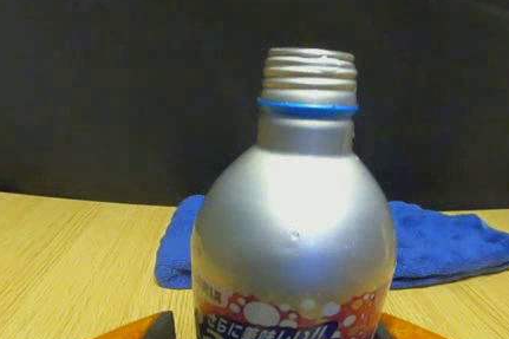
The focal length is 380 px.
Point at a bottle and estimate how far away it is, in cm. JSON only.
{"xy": [294, 240], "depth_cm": 8.6}
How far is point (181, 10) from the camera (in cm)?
34.4
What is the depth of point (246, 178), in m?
0.097
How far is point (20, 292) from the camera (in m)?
0.242
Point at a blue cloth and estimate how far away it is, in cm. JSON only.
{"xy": [452, 249], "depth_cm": 30.1}
